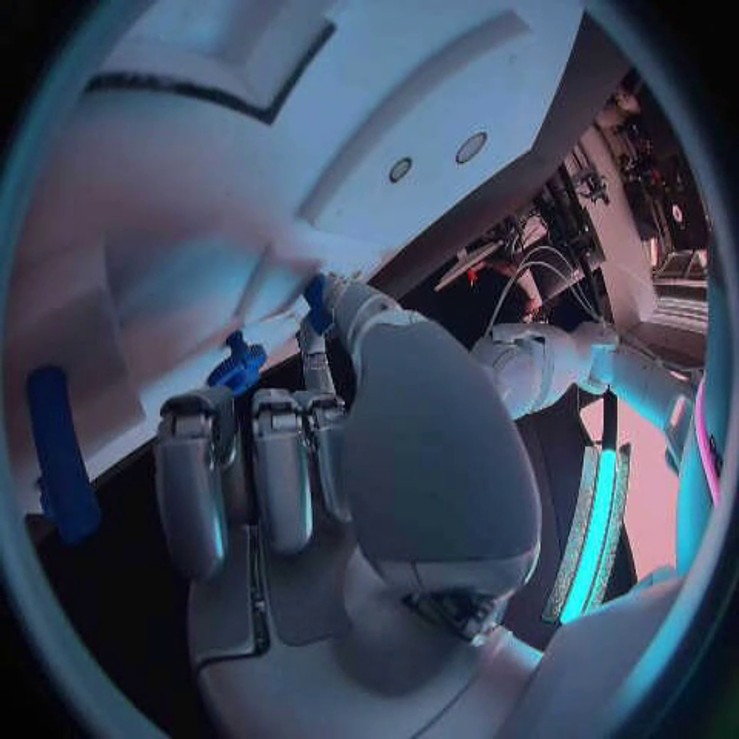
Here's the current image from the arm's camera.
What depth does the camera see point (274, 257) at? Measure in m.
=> Roughly 0.089 m from the viewpoint.
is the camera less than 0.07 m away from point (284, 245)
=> Nope
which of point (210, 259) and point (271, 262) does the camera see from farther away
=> Point (271, 262) sits farther back.
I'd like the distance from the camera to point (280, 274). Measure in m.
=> Its depth is about 0.102 m.
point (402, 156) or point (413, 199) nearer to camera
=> Point (402, 156) is nearer.
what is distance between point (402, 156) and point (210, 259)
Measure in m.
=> The distance is about 0.086 m.
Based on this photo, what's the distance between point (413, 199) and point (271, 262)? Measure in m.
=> Around 0.091 m, point to point.
